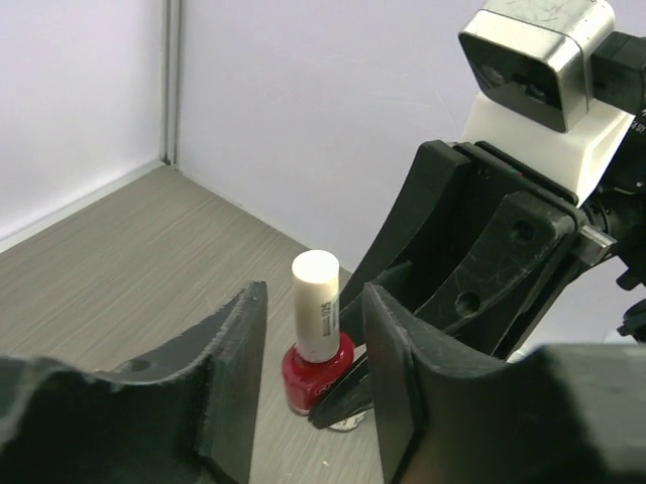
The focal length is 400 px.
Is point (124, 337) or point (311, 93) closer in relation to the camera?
point (124, 337)

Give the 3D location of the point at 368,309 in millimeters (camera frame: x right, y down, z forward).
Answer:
(14, 21, 125)

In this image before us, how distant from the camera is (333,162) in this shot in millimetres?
748

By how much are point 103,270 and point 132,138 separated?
30.8 centimetres

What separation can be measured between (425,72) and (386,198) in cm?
23.0

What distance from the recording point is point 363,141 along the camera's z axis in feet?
2.294

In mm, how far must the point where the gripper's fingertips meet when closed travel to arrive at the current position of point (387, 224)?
52

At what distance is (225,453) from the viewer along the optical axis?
0.075 meters

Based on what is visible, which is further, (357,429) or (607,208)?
(357,429)

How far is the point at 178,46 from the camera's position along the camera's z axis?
75.7 cm

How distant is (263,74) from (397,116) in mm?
259

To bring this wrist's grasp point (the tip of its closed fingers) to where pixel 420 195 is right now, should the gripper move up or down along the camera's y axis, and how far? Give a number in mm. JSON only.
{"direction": "up", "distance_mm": 39}

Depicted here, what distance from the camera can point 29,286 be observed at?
0.603m

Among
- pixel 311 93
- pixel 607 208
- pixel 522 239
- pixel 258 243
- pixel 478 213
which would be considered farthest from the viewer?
pixel 258 243

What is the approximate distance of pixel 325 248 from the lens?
86.7 centimetres

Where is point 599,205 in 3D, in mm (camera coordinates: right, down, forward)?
(135, -19, 192)

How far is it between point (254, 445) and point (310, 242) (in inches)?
16.78

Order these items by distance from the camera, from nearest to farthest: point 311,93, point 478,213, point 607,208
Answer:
point 478,213 → point 607,208 → point 311,93

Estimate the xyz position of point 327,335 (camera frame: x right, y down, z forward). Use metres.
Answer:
(0.001, 0.033, 0.144)

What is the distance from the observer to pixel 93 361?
553 millimetres

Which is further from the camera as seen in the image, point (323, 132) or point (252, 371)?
point (323, 132)

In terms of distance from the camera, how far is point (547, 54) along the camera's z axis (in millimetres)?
116

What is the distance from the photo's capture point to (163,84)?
0.806 meters

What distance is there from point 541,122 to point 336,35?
1.837 ft

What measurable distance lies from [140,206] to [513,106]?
2.520 ft

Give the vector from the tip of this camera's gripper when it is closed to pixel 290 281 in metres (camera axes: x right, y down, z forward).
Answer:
(-0.061, 0.053, 0.606)

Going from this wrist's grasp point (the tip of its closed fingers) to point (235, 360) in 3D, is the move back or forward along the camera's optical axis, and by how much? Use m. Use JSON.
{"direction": "back", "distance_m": 0.066}
